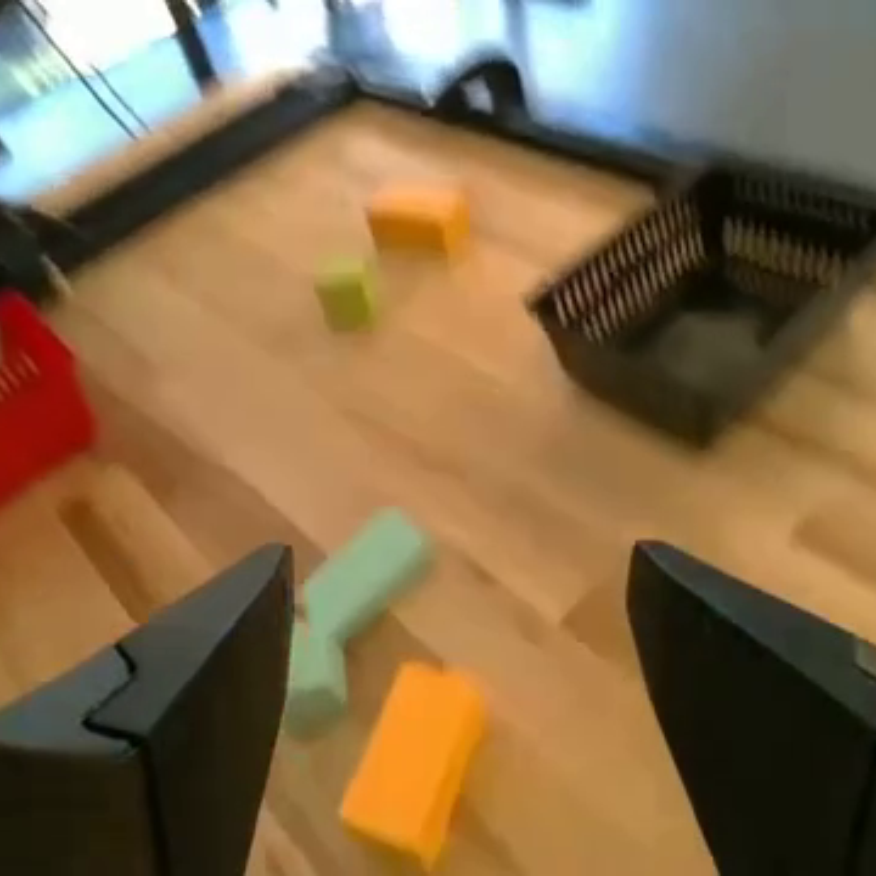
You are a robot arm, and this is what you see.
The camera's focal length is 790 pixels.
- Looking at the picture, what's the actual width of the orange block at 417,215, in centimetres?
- 4.2 centimetres
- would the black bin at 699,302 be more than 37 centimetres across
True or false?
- False
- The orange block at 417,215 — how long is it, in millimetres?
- 69 millimetres
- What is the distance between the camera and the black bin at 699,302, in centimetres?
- 43.6 centimetres
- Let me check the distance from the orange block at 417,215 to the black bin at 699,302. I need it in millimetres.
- 187 millimetres
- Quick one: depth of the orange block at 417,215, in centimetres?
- 51.5 centimetres
